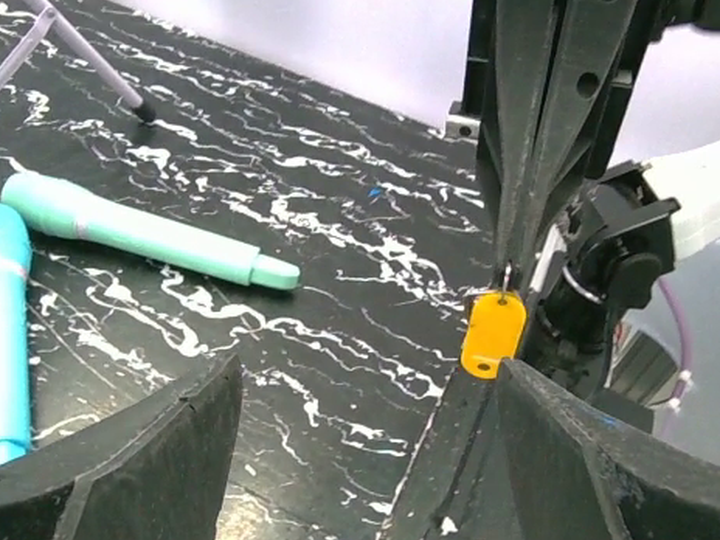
<question>Locate the yellow-headed key and estimate the distance from the camera (centimeters).</question>
<answer>[492, 337], 25.3 cm</answer>
<question>Along the viewing direction, how far away is the spot at [157, 8], in centimeters? Leave out the unit.</question>
<answer>85.9</answer>
<question>Identify whichever of the spot at [70, 258] and the spot at [110, 464] lies farther from the camera.</question>
<answer>spot at [70, 258]</answer>
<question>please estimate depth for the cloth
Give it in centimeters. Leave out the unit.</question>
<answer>not visible</answer>
